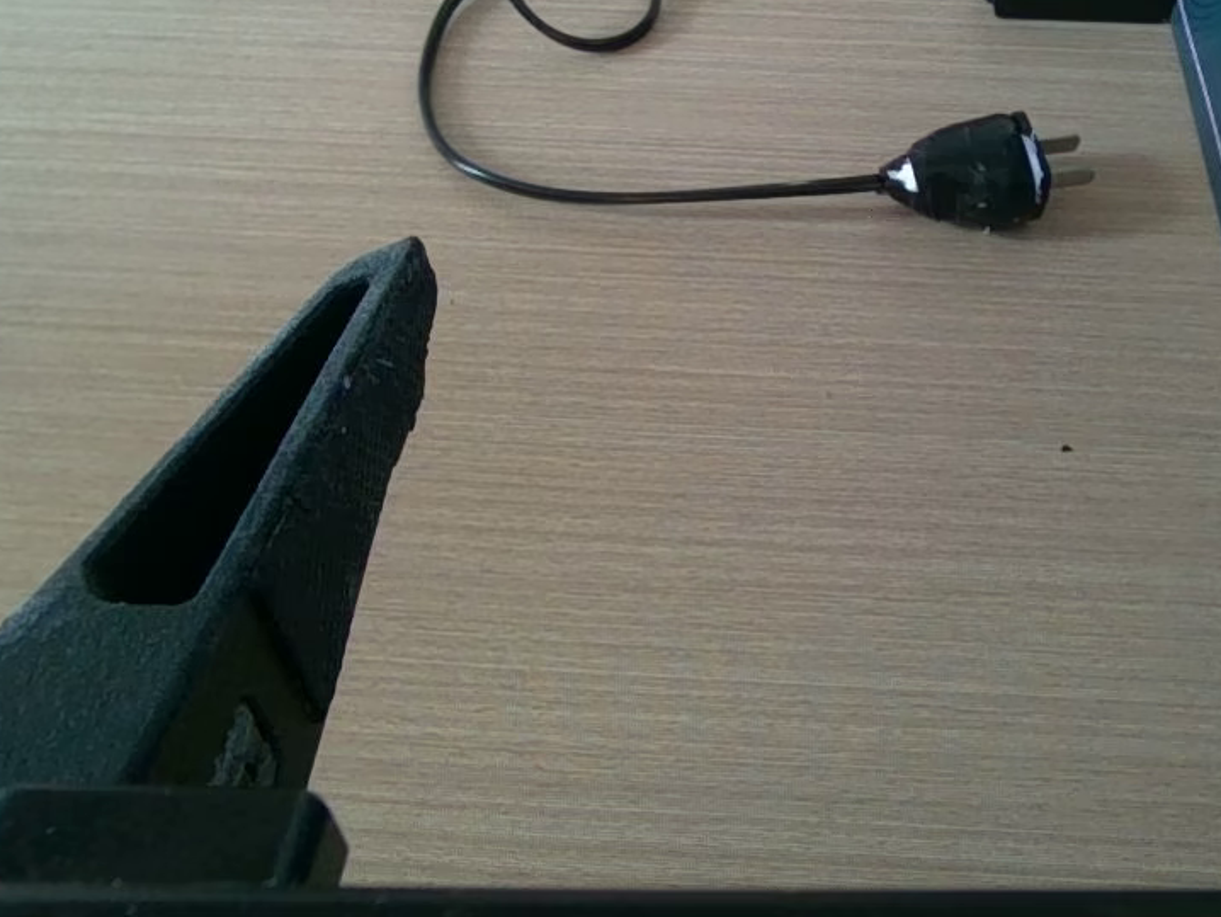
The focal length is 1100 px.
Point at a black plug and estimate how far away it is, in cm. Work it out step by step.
Location: (978, 179)
Endpoints: (973, 119), (999, 227)
Apparent size = √((999 − 973)² + (227 − 119)²) = 111 px
True size ≈ 2.9 cm
Depth = focal length × true size / apparent size = 1100 × 2.9 / 111 = 28.7 cm
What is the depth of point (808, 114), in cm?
33.2
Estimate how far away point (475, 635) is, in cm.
23.6
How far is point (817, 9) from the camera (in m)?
0.363
